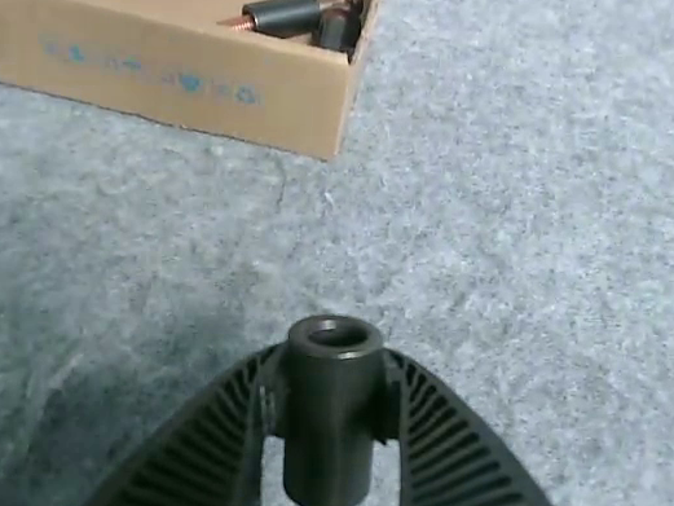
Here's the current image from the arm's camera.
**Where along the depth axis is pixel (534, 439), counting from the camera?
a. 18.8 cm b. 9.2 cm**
a

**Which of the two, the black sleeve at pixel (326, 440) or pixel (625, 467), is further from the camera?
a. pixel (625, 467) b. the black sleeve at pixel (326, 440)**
a

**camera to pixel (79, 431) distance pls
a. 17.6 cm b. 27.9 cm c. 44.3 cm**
a

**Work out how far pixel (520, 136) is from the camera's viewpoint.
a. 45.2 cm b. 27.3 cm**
b

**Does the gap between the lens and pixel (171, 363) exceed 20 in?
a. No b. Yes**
a

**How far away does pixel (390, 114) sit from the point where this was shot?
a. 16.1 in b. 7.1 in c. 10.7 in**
c

